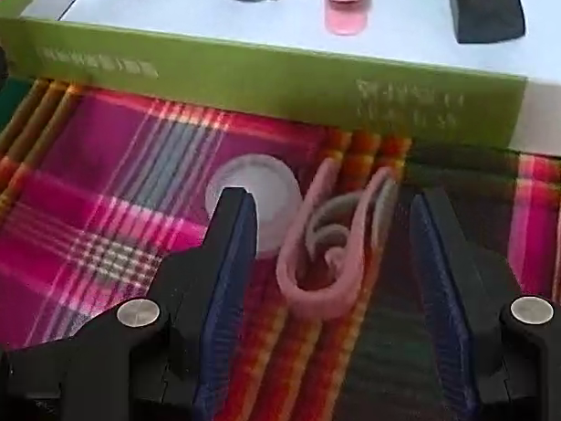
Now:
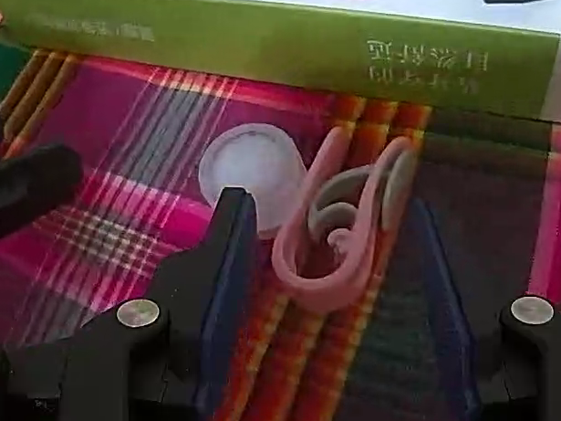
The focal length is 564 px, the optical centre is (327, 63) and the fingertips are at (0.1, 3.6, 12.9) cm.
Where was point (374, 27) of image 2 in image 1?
[359, 68]
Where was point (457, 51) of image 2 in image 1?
[436, 91]
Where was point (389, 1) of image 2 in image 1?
[371, 42]
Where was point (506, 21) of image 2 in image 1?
[479, 63]
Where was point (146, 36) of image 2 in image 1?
[147, 71]
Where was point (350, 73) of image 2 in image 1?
[338, 109]
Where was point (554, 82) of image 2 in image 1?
[521, 118]
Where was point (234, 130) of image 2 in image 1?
[235, 160]
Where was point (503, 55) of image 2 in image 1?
[477, 94]
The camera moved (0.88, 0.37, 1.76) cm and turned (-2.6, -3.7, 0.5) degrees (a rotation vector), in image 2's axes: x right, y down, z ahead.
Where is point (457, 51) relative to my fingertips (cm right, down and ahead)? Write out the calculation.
Match in image 1: (436, 91)
Lens distortion: small
Without the rotation = (436, 91) rotated by (2.6, 3.7, -0.5) degrees = (474, 64)
Shift in x = 474 - 457 = 17 px
Pixels from centre = 474 - 327 = 147 px
Depth = (focal length * move right - pixels from centre * move ahead) / shift = (564 * 0.88 - 147 * 1.76) / 17 = (496.32 - 258.72) / 17 = 237.6 / 17 = 14.0 cm
Right of the camera = (x - centre x) * depth / focal length = (457 - 327) * 14.0 / 564 = 3.2 cm
Down from the camera = (y - centre y) * depth / focal length = (51 - 63) * 14.0 / 564 = -0.3 cm
Offset = (right, down, depth) - fingertips = (3.2, -0.3, 14.0) - (0.1, 3.6, 12.9) = (3.1, -3.9, 1.1) cm
Would closing now pinch that exact spot? no
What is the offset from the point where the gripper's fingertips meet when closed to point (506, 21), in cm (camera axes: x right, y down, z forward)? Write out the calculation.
Match in image 1: (479, 63)
Lens distortion: too large to triangulate
Depth ≈ 18.4 cm
Right of the camera ≈ 6.1 cm
Down from the camera ≈ -1.4 cm
Offset = (right, down, depth) - fingertips = (6.1, -1.4, 18.4) - (0.1, 3.6, 12.9) = (6.0, -5.0, 5.5) cm
Would closing now pinch that exact spot? no
